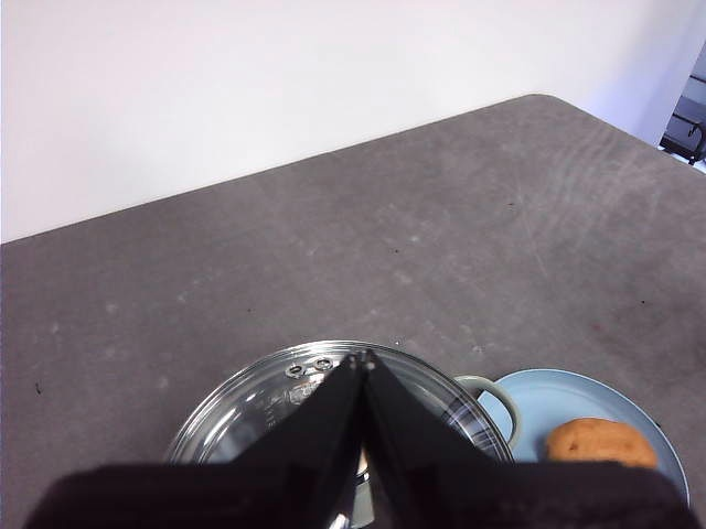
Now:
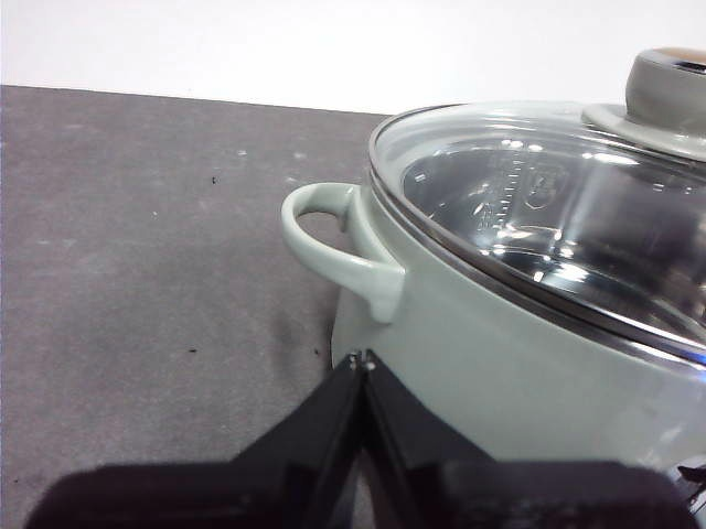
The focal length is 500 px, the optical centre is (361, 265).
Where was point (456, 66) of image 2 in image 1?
[241, 141]
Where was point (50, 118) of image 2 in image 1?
out of view
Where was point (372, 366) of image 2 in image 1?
on the gripper
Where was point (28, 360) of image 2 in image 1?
out of view
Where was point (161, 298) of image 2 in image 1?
out of view
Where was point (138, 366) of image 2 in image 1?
out of view
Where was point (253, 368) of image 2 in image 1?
out of view
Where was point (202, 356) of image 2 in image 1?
out of view
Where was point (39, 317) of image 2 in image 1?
out of view
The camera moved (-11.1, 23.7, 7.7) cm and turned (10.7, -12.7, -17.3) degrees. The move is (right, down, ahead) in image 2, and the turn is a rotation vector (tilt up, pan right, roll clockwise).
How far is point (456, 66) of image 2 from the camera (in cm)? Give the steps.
Match in image 1: (241, 141)
Lens distortion: small
Without the rotation = (241, 141) rotated by (-10.7, 12.7, 17.3) degrees = (381, 225)
Disparity in y = 225 - 66 = 159 px
Pixels from centre = 225 - 265 = -40 px
Depth = (focal length · move down - pixels from centre · move ahead) / disparity = (500 · 23.7 - (-40) · 7.7) / 159 = (11850 - (-308)) / 159 = 12158 / 159 = 76.5 cm
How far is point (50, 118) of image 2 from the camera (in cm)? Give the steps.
Match in image 1: out of view, so can't triangulate
Depth ≈ 57.6 cm
